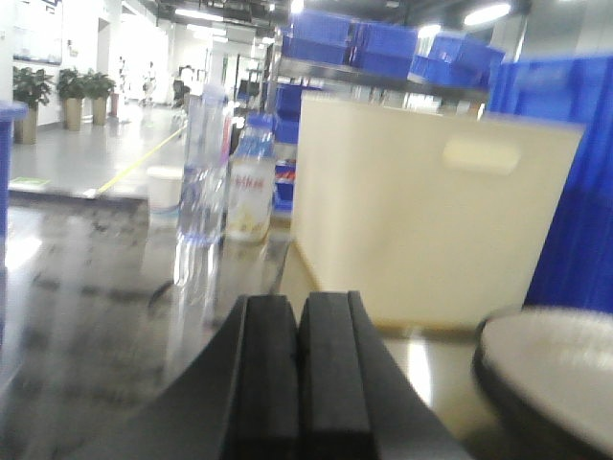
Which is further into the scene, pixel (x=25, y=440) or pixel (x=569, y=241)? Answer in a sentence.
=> The more distant is pixel (x=569, y=241).
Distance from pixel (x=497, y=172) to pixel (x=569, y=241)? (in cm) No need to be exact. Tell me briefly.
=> ~17 cm
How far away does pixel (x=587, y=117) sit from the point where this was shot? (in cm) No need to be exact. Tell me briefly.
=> Depth: 53 cm.
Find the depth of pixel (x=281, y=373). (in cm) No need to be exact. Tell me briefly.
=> Roughly 9 cm.
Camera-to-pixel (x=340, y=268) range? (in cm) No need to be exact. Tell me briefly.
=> 47 cm.
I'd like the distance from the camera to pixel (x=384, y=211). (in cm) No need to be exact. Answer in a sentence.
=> The depth is 44 cm.
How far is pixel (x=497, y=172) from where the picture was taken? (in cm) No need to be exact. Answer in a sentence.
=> It's 44 cm away.
